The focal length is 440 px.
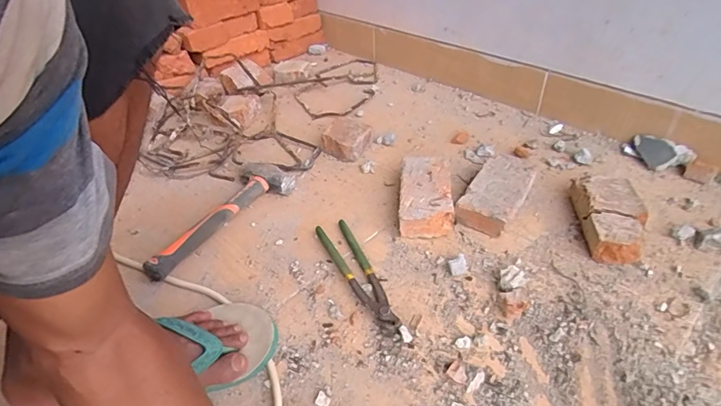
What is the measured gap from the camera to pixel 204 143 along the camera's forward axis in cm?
89.7

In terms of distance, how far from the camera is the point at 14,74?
0.661 feet

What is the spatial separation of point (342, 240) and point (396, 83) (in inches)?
21.24

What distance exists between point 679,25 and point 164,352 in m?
0.886

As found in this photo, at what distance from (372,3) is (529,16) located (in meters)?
0.378

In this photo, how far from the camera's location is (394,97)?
1.028 metres

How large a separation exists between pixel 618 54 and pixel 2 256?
96.4 cm

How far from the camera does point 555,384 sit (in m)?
0.488

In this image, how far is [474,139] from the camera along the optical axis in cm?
87.9

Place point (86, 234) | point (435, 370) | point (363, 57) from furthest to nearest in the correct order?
point (363, 57), point (435, 370), point (86, 234)

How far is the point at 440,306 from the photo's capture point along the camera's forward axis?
0.579 m

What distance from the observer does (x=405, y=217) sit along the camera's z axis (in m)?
0.653

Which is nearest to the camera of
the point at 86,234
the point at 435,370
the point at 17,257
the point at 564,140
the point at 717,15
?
the point at 17,257

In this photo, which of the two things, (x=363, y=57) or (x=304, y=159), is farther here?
(x=363, y=57)

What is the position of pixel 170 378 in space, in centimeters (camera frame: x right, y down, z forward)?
(-14.5, 13.4, 33.3)

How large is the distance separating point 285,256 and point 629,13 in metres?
0.694

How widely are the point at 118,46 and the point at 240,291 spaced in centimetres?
39.8

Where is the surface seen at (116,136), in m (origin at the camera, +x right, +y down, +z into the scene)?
(-0.182, -0.050, 0.325)

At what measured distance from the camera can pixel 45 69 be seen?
0.704 ft

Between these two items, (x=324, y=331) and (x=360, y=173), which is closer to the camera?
(x=324, y=331)

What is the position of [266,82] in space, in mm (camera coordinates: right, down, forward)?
(-220, -283, 1023)

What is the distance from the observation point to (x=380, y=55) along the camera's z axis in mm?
1155

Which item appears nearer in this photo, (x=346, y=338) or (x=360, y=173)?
(x=346, y=338)
